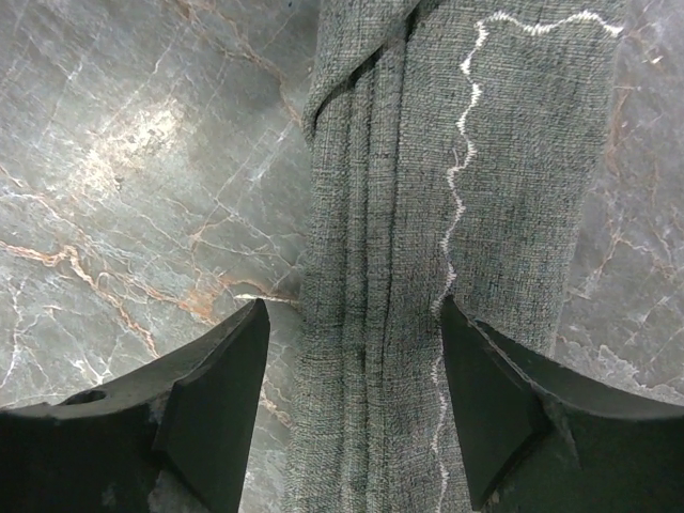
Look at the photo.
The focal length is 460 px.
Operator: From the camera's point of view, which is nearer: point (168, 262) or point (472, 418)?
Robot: Point (472, 418).
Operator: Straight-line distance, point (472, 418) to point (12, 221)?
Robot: 0.155 m.
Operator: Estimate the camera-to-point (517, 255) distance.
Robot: 0.154 m.
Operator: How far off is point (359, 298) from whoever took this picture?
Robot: 0.154 m.
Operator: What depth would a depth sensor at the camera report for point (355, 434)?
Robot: 0.163 m.
